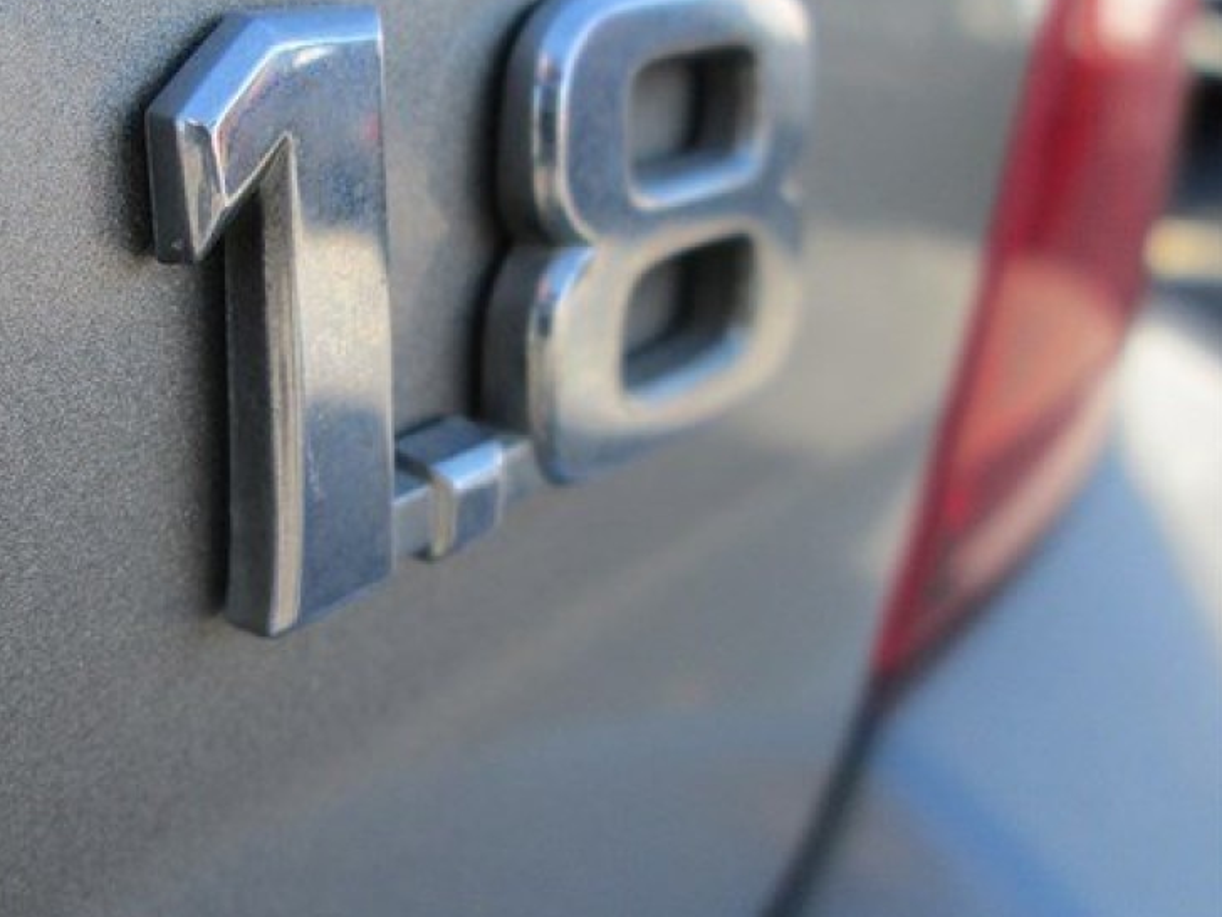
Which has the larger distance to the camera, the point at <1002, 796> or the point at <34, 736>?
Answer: The point at <1002, 796>.
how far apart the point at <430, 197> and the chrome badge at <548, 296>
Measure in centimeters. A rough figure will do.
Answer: 1 cm.
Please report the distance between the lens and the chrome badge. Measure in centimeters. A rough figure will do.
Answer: 15 cm.
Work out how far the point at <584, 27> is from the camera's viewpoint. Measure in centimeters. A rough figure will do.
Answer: 15 cm.
